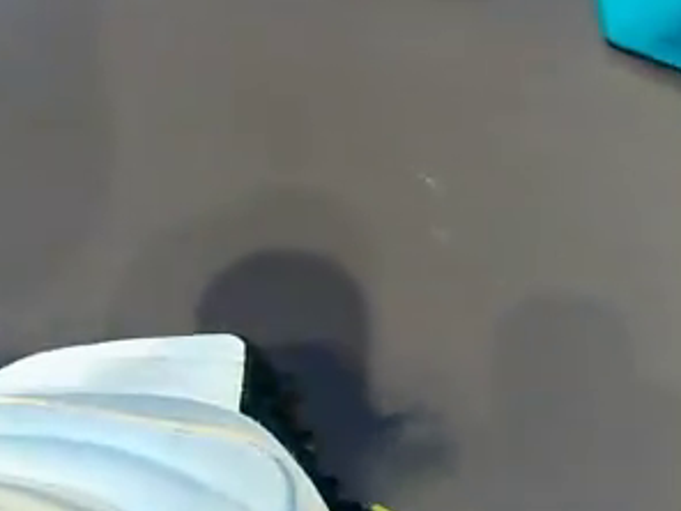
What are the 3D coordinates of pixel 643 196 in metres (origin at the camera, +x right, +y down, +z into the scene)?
(0.153, -0.035, 0.212)

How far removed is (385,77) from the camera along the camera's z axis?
200mm

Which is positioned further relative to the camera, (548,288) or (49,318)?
(548,288)

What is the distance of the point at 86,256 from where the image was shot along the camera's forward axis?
18.3 centimetres

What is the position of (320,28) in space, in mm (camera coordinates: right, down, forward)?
(-8, -101, 199)

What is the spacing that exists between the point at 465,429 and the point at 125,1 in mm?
252

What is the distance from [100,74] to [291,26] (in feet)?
0.28

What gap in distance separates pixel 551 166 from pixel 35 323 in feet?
0.79

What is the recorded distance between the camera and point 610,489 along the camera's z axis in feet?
0.67

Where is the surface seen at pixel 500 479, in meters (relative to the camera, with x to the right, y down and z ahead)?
(0.075, 0.101, 0.197)

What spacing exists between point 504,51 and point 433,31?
0.116ft

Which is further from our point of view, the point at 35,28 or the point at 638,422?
the point at 638,422

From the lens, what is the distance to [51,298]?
0.18 m

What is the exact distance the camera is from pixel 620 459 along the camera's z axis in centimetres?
20.4

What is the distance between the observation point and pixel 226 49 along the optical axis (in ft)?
0.64

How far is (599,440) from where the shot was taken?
0.667ft

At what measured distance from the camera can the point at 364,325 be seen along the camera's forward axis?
194 millimetres

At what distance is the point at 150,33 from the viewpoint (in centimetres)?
19.1

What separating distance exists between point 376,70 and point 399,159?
4.2 cm

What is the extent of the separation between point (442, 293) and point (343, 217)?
5.1cm

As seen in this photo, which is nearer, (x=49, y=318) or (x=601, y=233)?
(x=49, y=318)
